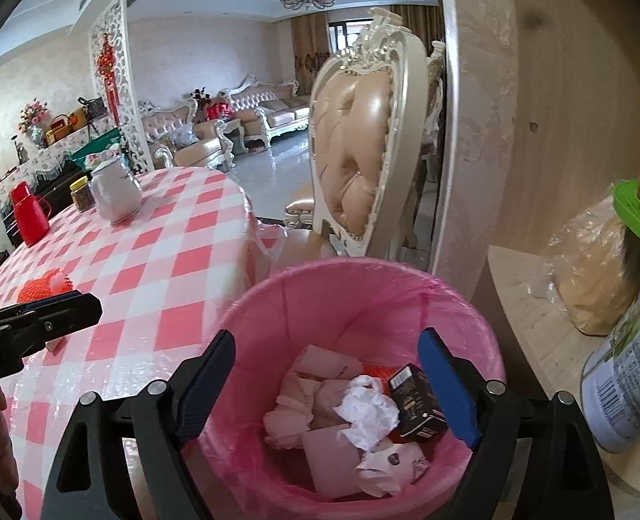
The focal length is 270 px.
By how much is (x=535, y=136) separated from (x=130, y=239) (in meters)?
0.620

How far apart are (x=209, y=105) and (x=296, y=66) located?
8.434 feet

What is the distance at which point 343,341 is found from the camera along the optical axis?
13.24 inches

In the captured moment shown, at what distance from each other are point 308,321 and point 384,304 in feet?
0.289

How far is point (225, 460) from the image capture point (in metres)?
0.122

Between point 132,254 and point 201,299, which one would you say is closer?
point 201,299

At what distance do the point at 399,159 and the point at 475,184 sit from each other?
4.87 inches

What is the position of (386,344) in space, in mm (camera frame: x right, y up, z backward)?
(85, -108, -323)

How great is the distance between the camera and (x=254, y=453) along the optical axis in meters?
0.146

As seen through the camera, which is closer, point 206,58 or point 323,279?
point 323,279

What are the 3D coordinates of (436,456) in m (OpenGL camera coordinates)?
(0.111, -0.190, -0.190)

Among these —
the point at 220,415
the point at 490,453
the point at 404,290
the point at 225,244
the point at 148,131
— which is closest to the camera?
the point at 490,453

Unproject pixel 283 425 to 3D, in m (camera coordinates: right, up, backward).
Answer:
(-0.041, -0.183, -0.254)

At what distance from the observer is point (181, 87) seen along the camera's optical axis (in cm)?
291.9

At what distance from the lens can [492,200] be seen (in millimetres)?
242

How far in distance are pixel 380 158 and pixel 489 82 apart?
0.235m

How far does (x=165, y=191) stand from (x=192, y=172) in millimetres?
122

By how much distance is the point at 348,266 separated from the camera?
0.277 metres

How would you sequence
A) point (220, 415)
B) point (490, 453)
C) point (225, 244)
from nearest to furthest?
1. point (490, 453)
2. point (220, 415)
3. point (225, 244)

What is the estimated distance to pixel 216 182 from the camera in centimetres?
57.7

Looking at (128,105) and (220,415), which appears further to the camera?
(128,105)

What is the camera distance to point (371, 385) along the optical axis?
26.1cm

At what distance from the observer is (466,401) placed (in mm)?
63
